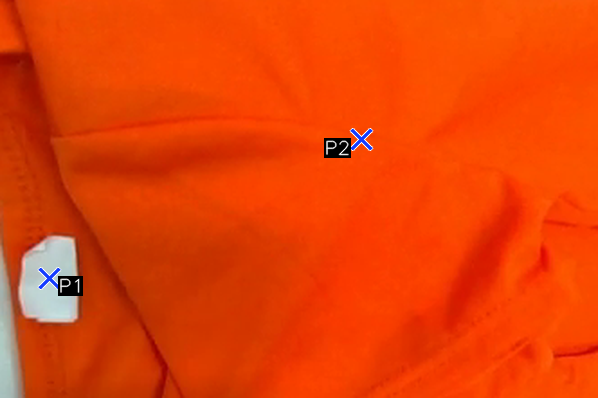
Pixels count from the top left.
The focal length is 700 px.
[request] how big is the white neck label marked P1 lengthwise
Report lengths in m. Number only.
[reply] 0.026
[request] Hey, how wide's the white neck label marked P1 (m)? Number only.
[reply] 0.017
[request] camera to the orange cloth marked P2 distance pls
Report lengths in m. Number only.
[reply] 0.253
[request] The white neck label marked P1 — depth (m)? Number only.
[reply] 0.217
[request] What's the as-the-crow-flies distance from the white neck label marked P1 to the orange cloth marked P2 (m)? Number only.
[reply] 0.116
